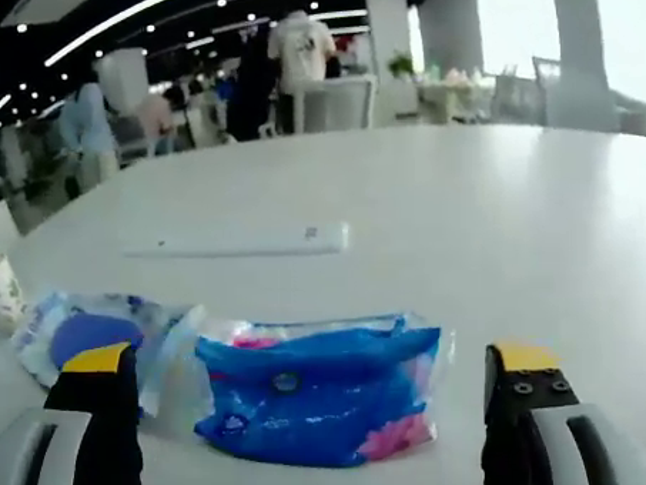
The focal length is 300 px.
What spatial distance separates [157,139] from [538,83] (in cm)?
290.0

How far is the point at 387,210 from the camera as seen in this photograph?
0.36 m

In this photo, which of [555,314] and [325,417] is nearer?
[325,417]

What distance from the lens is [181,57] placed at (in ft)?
8.37

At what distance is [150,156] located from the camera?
235.0 centimetres

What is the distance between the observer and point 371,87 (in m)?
1.34

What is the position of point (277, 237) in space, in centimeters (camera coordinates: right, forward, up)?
(-5.1, 33.5, 0.5)

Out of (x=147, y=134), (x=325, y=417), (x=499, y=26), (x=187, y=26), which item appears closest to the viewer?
(x=325, y=417)

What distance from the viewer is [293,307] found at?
238mm

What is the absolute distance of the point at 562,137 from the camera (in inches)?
24.38

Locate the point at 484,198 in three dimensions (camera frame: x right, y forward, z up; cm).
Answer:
(21.4, 35.7, 5.4)

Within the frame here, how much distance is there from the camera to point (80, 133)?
69.38 inches

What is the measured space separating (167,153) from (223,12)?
342.9cm

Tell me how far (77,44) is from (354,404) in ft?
18.11

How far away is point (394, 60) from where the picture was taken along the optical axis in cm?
285.0

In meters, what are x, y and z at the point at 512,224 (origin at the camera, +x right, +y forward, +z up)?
(0.216, 0.295, 0.016)

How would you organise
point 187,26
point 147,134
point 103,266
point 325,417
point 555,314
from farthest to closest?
point 187,26 > point 147,134 > point 103,266 > point 555,314 > point 325,417

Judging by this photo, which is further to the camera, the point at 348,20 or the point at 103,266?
the point at 348,20

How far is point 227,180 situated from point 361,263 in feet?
1.23

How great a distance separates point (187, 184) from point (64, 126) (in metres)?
2.39

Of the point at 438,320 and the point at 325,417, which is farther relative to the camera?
the point at 438,320

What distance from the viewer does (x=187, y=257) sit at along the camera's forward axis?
0.32m

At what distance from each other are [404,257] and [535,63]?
1.02 m
